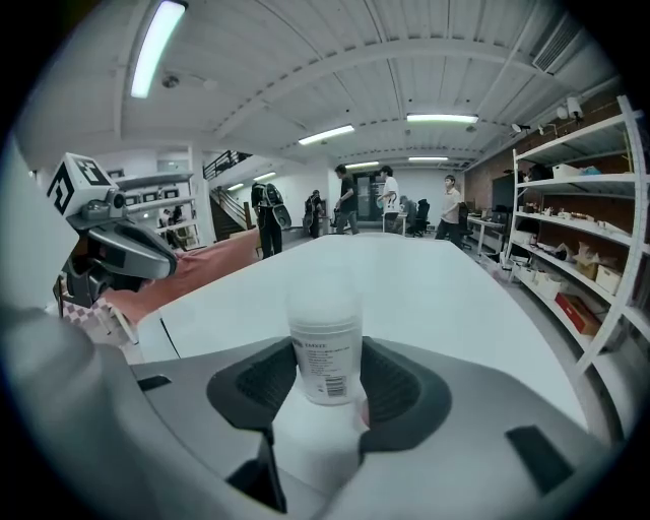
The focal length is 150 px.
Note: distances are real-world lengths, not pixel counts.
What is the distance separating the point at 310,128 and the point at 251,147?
5.449ft

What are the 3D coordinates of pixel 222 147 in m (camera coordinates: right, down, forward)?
(-2.471, -2.692, 2.677)

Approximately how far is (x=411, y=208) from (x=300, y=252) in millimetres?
3988

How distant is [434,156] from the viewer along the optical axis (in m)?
3.71

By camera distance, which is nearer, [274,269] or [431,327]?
[431,327]

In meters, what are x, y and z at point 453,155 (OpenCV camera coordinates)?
(4.030, -3.470, 3.565)

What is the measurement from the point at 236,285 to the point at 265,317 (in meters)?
0.15

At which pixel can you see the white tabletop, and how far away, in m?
[437, 290], 0.236 m

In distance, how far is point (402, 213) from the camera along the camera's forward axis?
11.974 ft

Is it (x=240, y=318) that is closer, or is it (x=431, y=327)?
(x=431, y=327)

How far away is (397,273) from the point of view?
31.4 cm

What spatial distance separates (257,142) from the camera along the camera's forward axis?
3.36m

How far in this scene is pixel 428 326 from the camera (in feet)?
0.54

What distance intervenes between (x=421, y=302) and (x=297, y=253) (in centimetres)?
40.3

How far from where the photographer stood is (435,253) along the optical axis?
428 millimetres

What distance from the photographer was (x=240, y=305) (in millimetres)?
233

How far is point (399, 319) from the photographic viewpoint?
18.4 centimetres

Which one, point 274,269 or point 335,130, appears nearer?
point 274,269
